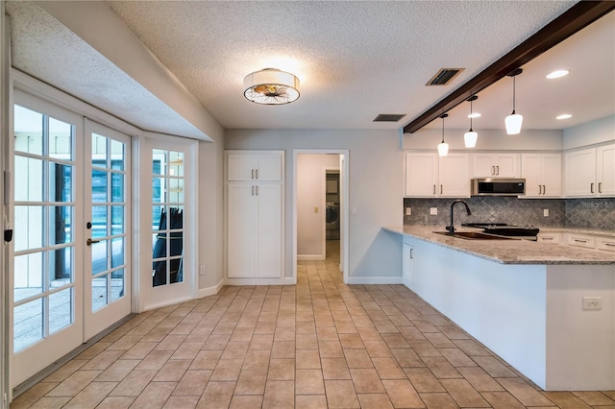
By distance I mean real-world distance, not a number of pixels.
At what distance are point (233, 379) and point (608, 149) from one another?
5.42 meters

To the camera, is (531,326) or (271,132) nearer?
(531,326)

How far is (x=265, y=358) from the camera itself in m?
2.33

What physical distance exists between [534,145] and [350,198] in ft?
10.1

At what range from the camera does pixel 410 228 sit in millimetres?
4332

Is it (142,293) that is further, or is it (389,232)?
(389,232)

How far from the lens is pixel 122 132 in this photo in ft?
10.2

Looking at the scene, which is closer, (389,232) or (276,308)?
(276,308)

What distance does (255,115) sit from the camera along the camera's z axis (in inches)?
151

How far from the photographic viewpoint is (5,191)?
4.51 ft

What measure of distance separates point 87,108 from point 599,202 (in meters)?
6.65

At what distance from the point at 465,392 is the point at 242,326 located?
6.62 feet

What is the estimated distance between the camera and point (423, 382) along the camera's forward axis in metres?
2.02

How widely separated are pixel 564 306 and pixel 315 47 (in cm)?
255

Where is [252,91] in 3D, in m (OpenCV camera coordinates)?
(-0.49, -0.99, 2.49)

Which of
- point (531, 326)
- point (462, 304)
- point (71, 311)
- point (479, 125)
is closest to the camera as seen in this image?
point (531, 326)

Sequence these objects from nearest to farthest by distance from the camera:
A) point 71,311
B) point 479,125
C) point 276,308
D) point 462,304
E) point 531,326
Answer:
point 531,326 → point 71,311 → point 462,304 → point 276,308 → point 479,125

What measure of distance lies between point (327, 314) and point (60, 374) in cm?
238

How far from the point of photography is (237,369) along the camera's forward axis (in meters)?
2.18

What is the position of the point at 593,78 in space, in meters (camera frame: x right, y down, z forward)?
(2.69, -1.19, 2.66)

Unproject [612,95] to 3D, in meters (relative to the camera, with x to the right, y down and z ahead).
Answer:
(3.33, -1.19, 3.09)

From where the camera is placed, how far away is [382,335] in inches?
108

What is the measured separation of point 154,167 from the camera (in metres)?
3.49
